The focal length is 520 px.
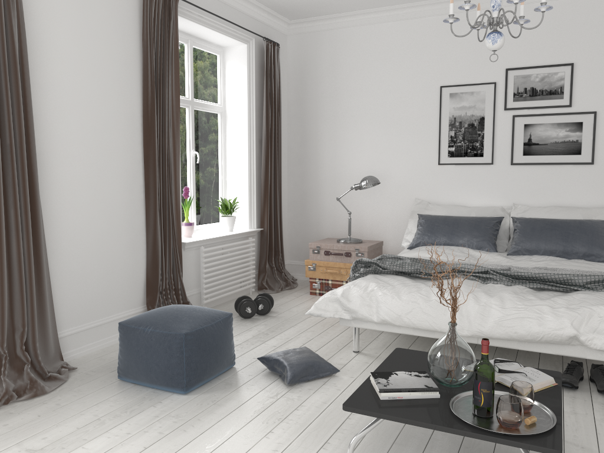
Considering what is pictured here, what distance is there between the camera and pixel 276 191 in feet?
19.1

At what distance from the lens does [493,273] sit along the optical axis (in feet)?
11.8

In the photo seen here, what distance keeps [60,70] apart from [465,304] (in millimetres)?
2998

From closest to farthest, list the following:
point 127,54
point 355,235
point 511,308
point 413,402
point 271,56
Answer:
point 413,402 → point 511,308 → point 127,54 → point 271,56 → point 355,235

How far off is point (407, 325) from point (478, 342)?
441mm

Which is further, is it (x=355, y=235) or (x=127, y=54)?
(x=355, y=235)

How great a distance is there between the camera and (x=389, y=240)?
582 centimetres

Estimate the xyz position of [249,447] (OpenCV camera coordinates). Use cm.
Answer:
(-24, 102, 242)

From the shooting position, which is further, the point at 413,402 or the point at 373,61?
the point at 373,61

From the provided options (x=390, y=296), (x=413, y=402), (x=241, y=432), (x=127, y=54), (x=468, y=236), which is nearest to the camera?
(x=413, y=402)

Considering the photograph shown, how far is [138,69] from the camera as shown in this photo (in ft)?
13.2

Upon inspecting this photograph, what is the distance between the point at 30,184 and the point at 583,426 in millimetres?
3317

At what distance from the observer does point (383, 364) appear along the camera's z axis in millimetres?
2607

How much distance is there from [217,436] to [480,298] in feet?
5.86

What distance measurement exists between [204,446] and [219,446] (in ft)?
0.21

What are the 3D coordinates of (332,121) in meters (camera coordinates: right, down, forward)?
(0.35, -1.20, 5.99)

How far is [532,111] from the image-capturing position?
5.07m

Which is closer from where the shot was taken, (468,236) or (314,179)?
(468,236)

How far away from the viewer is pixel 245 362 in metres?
3.52

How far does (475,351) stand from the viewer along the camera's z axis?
3.74 m

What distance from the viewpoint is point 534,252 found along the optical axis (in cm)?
453

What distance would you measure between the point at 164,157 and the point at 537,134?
3.50 metres

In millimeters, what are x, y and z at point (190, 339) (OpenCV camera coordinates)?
(-636, 646, 2991)
